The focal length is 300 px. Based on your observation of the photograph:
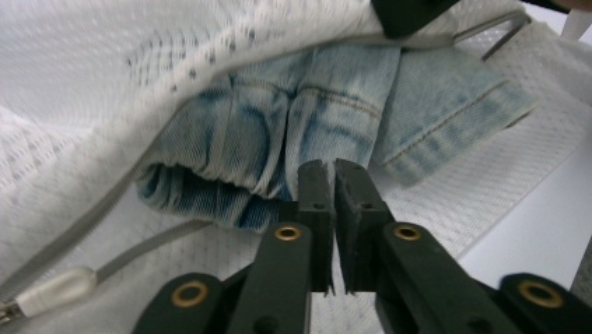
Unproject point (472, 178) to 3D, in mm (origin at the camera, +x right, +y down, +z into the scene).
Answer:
(105, 7, 179)

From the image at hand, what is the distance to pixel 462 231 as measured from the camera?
158 mm

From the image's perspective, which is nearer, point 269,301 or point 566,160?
point 269,301

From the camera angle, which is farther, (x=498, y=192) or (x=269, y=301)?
(x=498, y=192)

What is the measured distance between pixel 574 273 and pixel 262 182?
0.160 meters

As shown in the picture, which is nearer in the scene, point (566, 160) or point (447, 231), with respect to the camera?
point (447, 231)

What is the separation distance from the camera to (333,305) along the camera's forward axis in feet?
0.437

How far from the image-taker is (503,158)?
0.187 m

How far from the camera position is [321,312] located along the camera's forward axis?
0.442 feet

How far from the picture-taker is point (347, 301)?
134mm

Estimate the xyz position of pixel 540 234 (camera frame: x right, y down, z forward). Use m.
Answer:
(0.129, 0.035, 0.158)

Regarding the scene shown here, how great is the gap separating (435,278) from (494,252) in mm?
125

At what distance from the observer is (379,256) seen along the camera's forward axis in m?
0.068

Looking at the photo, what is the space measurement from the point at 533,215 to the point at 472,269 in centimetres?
5.4

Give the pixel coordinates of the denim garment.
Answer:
(301, 132)

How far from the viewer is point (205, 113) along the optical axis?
93mm

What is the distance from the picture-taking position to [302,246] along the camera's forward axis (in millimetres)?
65

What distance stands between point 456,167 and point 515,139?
0.050m
